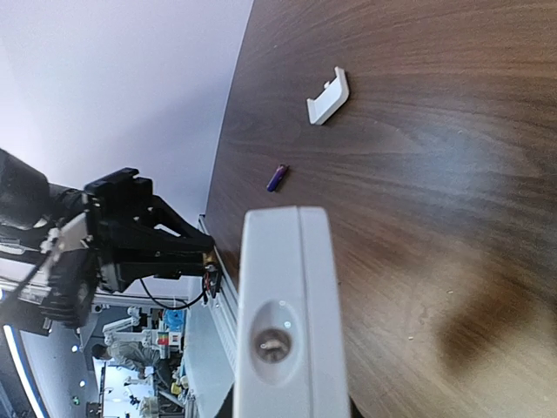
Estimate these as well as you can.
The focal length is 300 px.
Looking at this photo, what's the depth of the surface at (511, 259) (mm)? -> approx. 115 mm
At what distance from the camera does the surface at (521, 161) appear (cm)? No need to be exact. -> approx. 11 cm
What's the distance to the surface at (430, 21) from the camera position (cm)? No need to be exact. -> approx. 17 cm
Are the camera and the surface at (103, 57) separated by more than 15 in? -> yes
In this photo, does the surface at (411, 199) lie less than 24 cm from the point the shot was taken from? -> yes
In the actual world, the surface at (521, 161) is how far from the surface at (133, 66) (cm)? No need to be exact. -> approx. 80 cm
